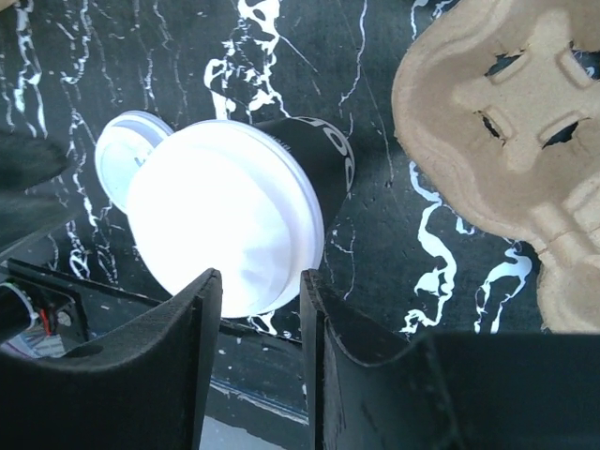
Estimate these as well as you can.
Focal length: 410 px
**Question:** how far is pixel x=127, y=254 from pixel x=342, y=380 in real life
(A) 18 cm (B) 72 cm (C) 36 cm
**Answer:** (C)

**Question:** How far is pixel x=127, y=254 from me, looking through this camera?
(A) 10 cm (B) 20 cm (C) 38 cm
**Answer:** (C)

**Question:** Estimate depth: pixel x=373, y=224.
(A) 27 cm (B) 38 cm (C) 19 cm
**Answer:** (A)

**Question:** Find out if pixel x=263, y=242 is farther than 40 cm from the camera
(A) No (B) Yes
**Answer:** (A)

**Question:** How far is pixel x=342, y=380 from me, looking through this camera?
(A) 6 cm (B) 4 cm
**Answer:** (A)

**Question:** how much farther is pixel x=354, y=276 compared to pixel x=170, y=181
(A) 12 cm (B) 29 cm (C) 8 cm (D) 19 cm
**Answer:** (A)

